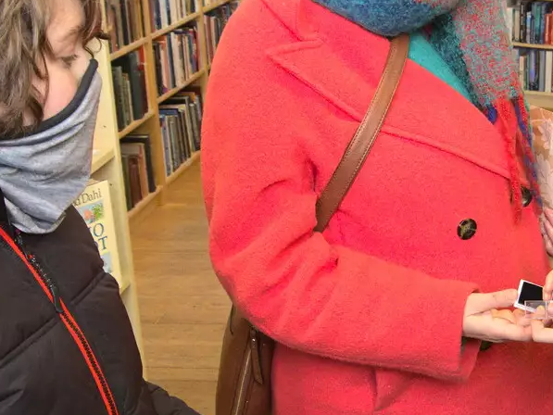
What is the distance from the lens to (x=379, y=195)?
4.65 feet

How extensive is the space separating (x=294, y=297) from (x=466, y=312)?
21 cm

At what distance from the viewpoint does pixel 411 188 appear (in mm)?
1418

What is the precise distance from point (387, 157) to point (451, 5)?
0.71ft

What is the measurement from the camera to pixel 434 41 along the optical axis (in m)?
1.52

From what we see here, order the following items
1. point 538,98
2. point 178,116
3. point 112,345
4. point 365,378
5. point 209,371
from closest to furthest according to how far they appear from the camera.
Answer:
point 112,345 → point 365,378 → point 209,371 → point 178,116 → point 538,98

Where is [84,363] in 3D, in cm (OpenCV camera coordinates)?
(-19, 16, 118)

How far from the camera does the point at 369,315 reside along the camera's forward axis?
1.37 metres

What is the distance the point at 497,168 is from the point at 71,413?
2.07 ft

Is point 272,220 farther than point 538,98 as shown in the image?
No

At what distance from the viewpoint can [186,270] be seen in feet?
15.3

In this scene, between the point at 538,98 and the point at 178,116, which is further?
the point at 538,98

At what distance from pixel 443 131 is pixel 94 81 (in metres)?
0.46

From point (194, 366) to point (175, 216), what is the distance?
5.87ft

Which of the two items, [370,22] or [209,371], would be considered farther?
[209,371]

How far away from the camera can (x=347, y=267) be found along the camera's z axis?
1392 millimetres

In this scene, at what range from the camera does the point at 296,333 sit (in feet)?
4.55

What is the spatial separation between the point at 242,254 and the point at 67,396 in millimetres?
310

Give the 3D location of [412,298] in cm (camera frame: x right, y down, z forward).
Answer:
(16, 11, 138)

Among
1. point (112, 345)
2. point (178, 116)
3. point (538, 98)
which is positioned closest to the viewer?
point (112, 345)

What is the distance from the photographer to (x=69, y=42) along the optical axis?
1125 mm

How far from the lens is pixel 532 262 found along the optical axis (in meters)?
1.55

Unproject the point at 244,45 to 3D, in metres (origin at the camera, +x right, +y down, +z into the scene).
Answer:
(-0.04, -0.20, 1.41)
